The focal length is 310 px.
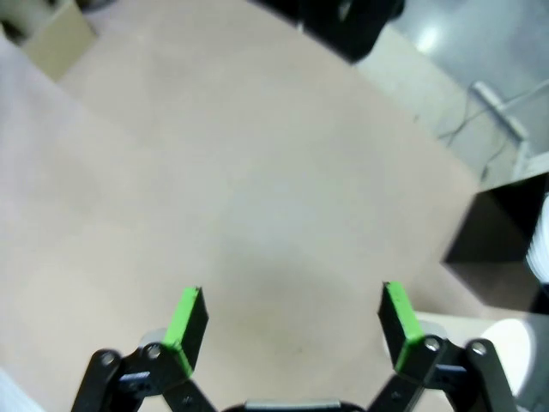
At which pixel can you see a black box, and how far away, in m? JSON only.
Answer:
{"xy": [497, 235], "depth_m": 0.276}

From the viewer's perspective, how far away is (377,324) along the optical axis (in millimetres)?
332

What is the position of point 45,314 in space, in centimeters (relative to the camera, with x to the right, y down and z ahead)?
(-27.2, 12.0, 28.5)

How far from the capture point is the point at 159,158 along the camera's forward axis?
1.055ft

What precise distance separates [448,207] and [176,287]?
34.0 centimetres

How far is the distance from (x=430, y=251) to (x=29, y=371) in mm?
534

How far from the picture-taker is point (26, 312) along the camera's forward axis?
0.920 ft

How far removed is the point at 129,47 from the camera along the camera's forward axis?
0.330m

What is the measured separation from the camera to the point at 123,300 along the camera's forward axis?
0.301 m

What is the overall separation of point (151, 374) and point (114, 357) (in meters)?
0.014

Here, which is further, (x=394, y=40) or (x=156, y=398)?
(x=394, y=40)

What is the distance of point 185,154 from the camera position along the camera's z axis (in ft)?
1.068

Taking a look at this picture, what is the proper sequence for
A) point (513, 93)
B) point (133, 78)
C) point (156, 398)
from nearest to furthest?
point (156, 398)
point (133, 78)
point (513, 93)

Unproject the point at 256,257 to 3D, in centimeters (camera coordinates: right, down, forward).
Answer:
(-1.9, 4.7, 32.4)

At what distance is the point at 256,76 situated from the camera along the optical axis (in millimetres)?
345

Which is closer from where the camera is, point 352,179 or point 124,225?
point 124,225

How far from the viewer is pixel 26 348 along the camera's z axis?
0.274 metres

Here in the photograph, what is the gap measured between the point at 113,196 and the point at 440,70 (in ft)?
5.982
